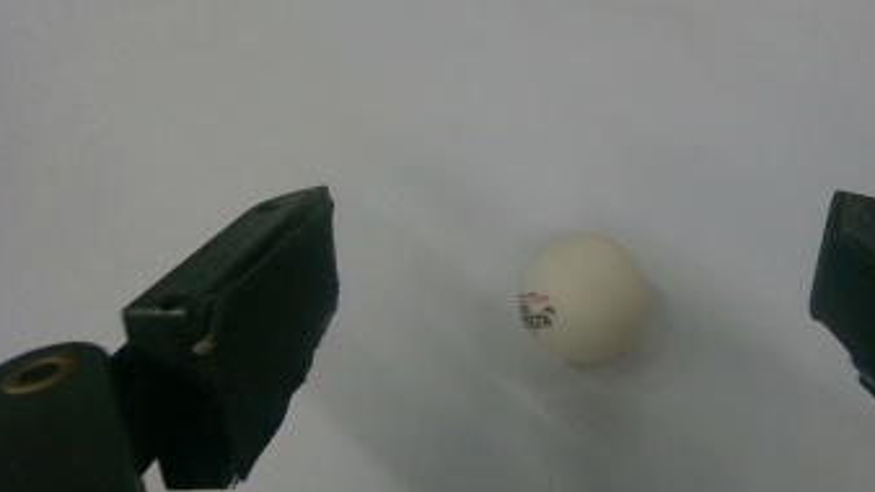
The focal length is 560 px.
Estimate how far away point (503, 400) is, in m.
0.180
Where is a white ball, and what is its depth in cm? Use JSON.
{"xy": [583, 299], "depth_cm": 16.0}
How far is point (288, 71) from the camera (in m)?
0.258
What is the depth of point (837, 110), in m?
0.252
